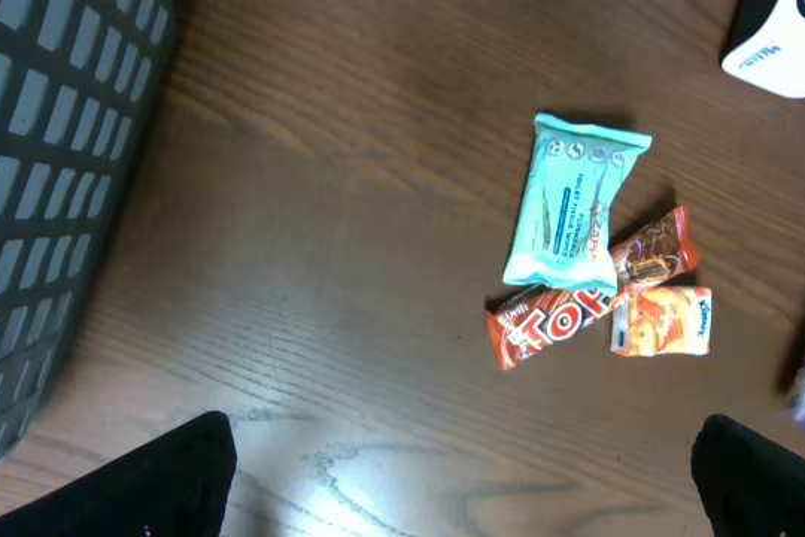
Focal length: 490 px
Prompt: Right or left: which direction should I push the teal packet at (585, 154) to close its gap with the photo's centre line?
Response: left

Prompt: If the photo is cropped starting at the lower edge, would the orange packet at (661, 315) be removed before the teal packet at (585, 154)?
Response: yes

Prompt: If this image were split down the middle into two tiles, which tile would hold the teal packet at (585, 154), right or left?
Response: right

